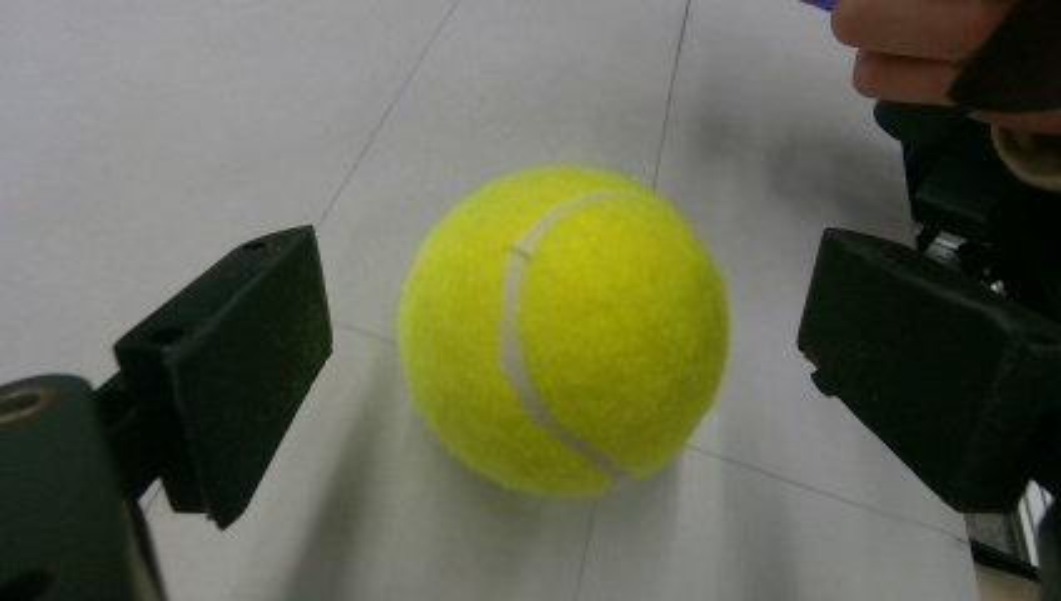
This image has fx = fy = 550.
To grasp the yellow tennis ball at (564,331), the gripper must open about six centimetres.
